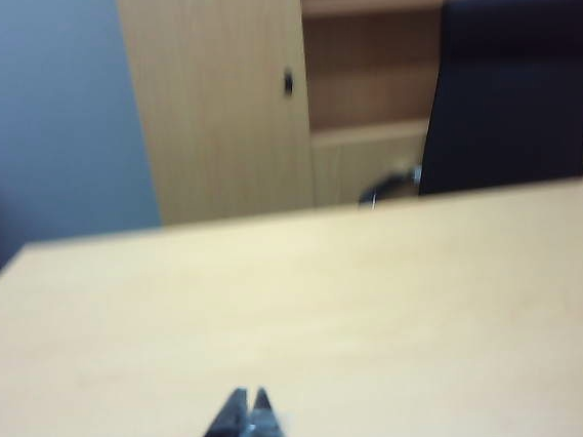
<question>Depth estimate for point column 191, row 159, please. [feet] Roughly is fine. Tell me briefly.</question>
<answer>5 ft, roughly.</answer>
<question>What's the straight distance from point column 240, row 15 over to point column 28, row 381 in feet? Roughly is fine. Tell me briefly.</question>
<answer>Approximately 4 ft.</answer>
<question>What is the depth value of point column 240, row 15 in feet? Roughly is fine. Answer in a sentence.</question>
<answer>I'd estimate 5 ft.</answer>
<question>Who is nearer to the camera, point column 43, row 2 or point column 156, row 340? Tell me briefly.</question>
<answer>Going with point column 156, row 340.</answer>
